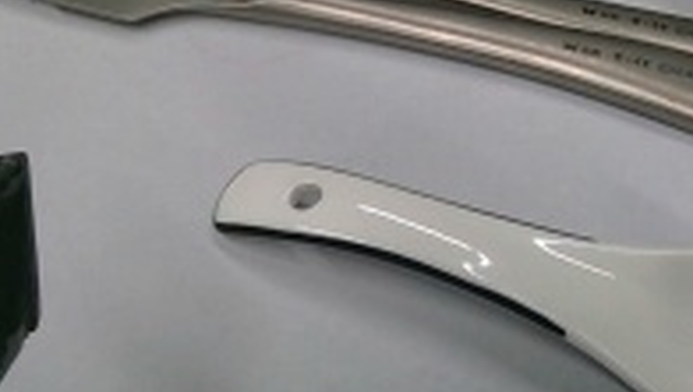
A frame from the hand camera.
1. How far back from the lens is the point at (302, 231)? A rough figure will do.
14 cm
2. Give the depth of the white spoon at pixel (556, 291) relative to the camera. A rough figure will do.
13 cm
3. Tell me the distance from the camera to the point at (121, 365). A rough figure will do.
13 cm
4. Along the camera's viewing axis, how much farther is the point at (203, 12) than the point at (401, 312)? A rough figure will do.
4 cm
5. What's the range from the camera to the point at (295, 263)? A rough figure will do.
14 cm
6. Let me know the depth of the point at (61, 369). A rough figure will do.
13 cm
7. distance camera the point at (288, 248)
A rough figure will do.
15 cm
